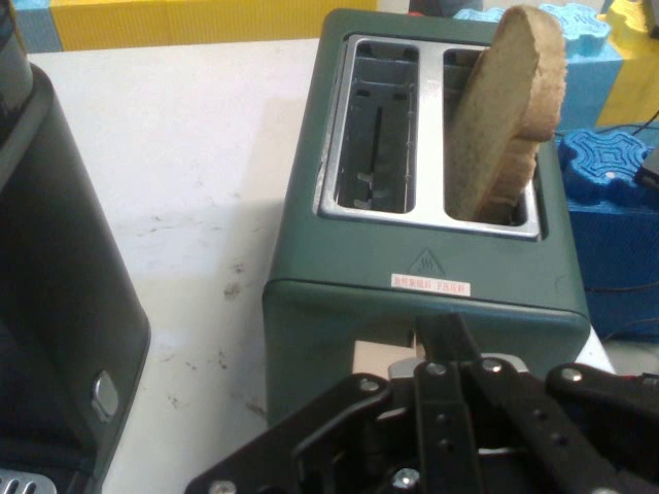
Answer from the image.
camera-to-black coffee machine at (51,309) distance: 26.8 centimetres
range to the dark green two-slot toaster at (412,297): 23.6 centimetres
sensor-to-pale lever at (371,361) distance: 22.8 centimetres
